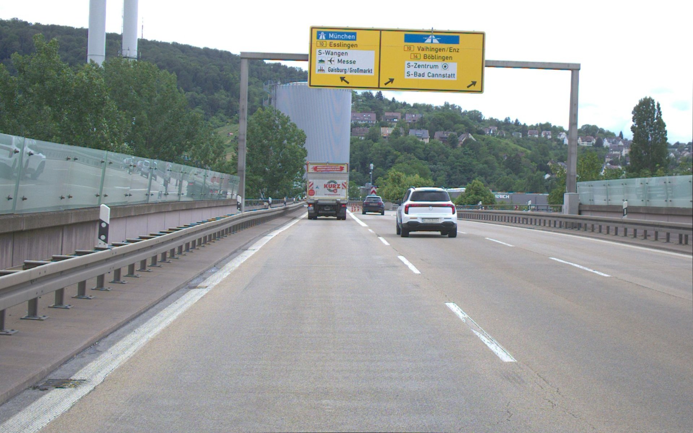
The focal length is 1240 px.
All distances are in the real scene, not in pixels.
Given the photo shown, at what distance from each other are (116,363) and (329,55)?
45995mm

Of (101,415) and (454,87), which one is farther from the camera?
(454,87)

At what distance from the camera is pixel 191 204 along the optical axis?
109ft

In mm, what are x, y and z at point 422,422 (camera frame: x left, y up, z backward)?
(-533, -1419, -8406)

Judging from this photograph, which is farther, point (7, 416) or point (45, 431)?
point (7, 416)

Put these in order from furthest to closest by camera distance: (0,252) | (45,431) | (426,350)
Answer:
(0,252) → (426,350) → (45,431)

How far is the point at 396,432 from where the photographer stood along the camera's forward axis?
26.4ft

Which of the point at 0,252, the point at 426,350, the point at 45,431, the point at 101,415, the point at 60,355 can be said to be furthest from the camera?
the point at 0,252

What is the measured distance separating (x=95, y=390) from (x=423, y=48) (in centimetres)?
4769

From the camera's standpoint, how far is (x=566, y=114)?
5641cm

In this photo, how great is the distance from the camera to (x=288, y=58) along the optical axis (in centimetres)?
5636

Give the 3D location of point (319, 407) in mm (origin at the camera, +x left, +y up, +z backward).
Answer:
(176, -1401, -8912)

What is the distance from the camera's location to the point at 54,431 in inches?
310

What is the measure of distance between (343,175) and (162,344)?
2480 inches

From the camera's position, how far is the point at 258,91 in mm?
56522

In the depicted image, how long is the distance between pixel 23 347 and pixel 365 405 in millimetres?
3804

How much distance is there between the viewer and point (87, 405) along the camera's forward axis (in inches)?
352

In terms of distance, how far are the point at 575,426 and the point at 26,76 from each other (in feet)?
184

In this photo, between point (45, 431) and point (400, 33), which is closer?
point (45, 431)

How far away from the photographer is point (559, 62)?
5631 cm

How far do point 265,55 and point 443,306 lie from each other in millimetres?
40808

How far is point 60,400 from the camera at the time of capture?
9039mm

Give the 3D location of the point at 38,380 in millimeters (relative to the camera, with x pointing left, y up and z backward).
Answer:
(2388, -1307, -9661)
